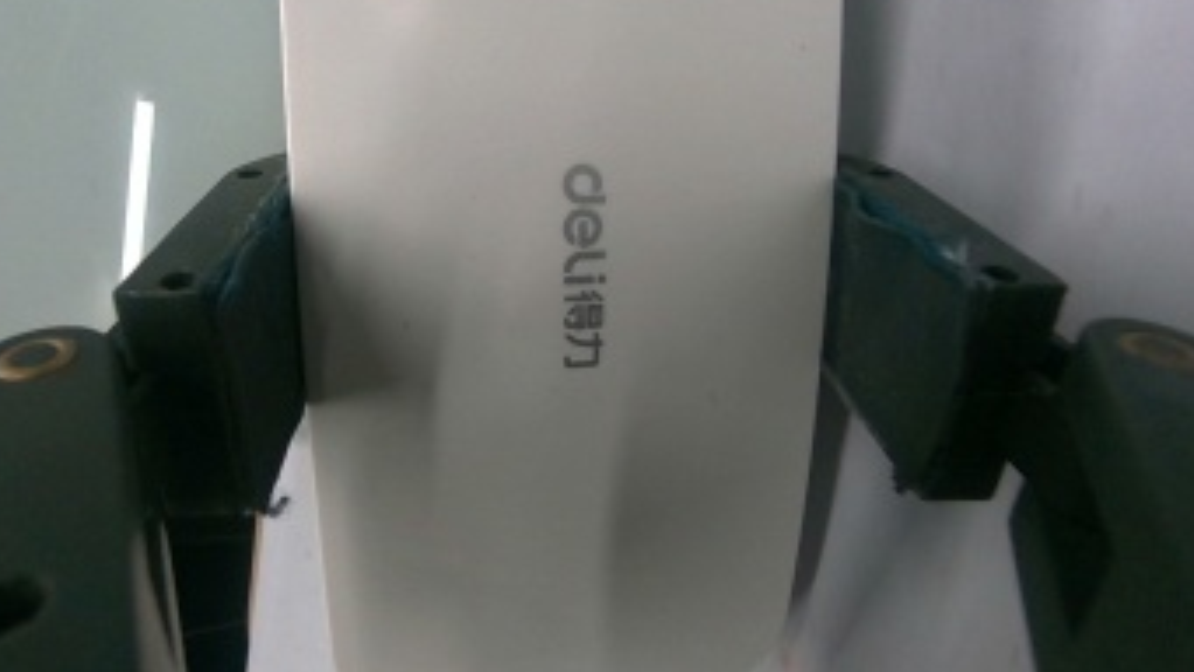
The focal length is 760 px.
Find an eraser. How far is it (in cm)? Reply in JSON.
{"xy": [554, 257], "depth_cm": 8.5}
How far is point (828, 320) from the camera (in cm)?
9.1
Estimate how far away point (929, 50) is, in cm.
10.2
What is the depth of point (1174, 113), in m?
0.08
